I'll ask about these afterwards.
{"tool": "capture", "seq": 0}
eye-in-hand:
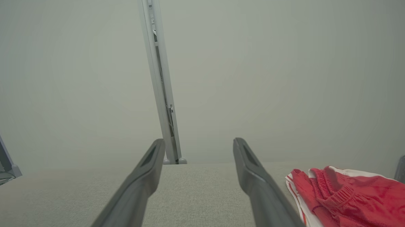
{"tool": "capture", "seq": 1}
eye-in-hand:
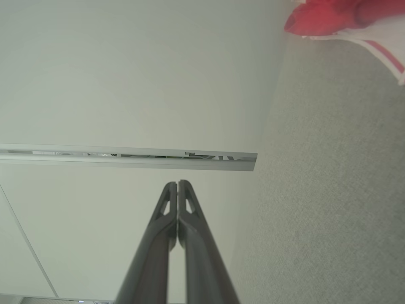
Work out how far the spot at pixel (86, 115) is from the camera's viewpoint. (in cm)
64.0 cm.
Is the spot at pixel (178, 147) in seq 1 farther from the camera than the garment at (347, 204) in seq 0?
Yes.
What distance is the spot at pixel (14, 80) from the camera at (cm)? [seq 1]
56.7 cm.
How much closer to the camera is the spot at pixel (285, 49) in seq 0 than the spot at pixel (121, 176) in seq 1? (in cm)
10.5 cm.
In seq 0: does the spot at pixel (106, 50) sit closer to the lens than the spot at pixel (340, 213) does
No.
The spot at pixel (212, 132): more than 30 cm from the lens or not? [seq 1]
Yes.
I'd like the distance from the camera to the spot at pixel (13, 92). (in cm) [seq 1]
57.9 cm.
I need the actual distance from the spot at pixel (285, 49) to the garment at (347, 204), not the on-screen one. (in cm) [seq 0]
55.7 cm.
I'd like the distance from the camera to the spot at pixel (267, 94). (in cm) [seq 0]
67.5 cm.
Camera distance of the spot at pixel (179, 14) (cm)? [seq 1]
55.6 cm.
